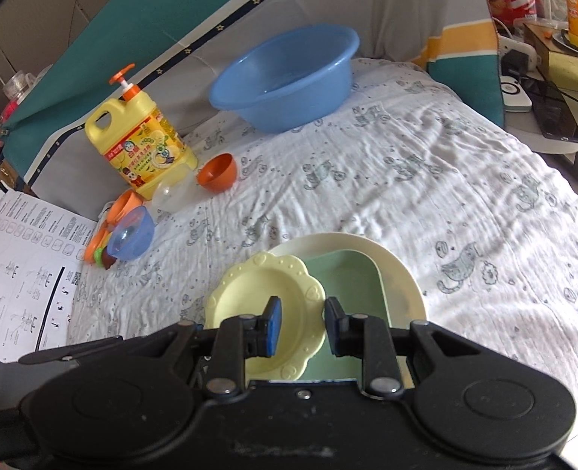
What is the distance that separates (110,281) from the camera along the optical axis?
0.44 m

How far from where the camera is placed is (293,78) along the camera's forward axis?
0.53 meters

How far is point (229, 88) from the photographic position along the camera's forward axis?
476 millimetres

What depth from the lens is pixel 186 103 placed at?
56.1 cm

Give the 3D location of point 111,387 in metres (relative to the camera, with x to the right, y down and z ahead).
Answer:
(-0.042, 0.035, 0.048)

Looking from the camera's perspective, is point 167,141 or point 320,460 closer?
point 320,460

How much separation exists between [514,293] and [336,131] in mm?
312

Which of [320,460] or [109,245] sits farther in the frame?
[109,245]

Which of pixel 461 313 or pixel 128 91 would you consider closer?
pixel 461 313

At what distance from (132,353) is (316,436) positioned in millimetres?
58

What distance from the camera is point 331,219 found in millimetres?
289

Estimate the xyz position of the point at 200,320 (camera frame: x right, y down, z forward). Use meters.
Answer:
(-0.099, 0.095, 0.291)

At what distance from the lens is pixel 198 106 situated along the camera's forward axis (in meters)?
0.57

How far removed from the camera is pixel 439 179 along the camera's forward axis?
25.0cm

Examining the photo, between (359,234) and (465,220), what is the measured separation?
0.335 feet

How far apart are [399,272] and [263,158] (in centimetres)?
29.5

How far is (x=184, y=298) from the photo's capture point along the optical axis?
12.74 inches
